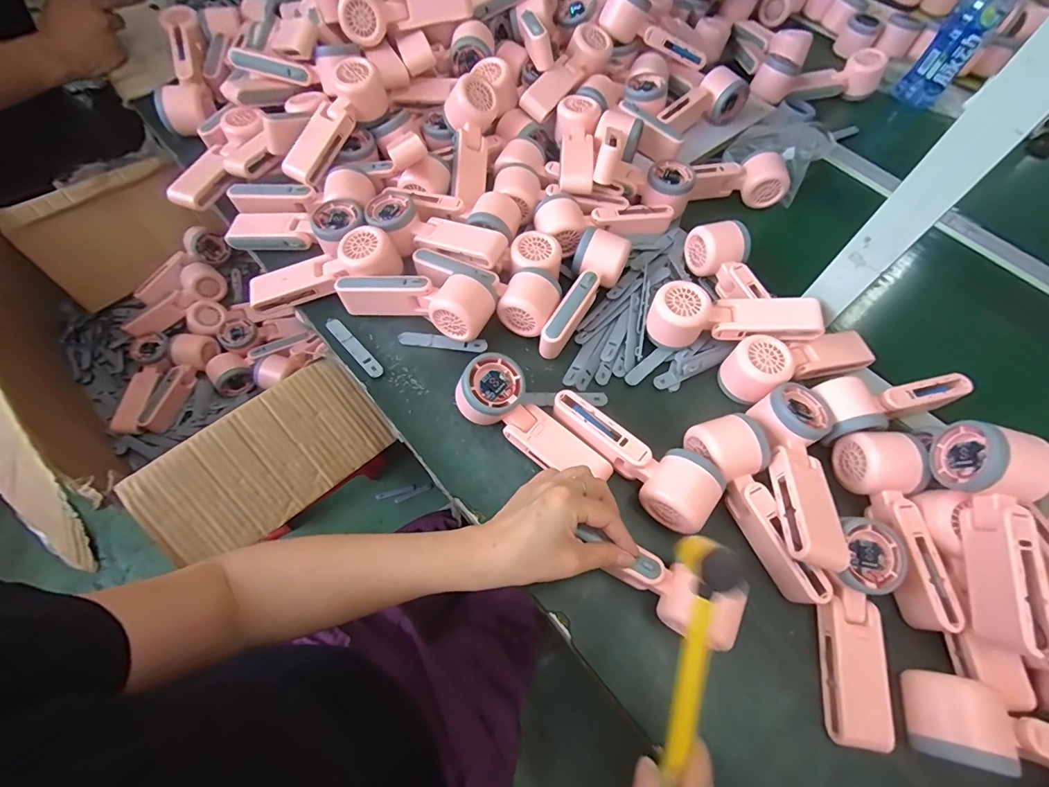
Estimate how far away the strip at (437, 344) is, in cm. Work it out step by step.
Opposite edges: (397, 337), (487, 347)
Physical size ~ 10.0 cm
Size in pixels = sqrt((487 - 397)**2 + (347 - 337)**2) = 91 px
Focal length ~ 450 px
Depth = focal length * physical size / size in pixels = 450 * 10.0 / 91 = 49.5 cm
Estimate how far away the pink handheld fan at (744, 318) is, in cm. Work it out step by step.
Opposite edges: (646, 318), (824, 318)
Physical size ~ 18.9 cm
Size in pixels = 824 - 646 = 178 px
Depth = focal length * physical size / size in pixels = 450 * 18.9 / 178 = 47.8 cm
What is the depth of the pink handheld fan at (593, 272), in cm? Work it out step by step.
Opposite edges: (608, 231), (553, 358)
Physical size ~ 15.5 cm
Size in pixels = sqrt((608 - 553)**2 + (358 - 231)**2) = 138 px
Depth = focal length * physical size / size in pixels = 450 * 15.5 / 138 = 50.5 cm
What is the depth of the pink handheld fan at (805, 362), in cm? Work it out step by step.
Opposite edges: (718, 383), (860, 336)
Physical size ~ 16.2 cm
Size in pixels = sqrt((860 - 718)**2 + (383 - 336)**2) = 150 px
Depth = focal length * physical size / size in pixels = 450 * 16.2 / 150 = 48.6 cm
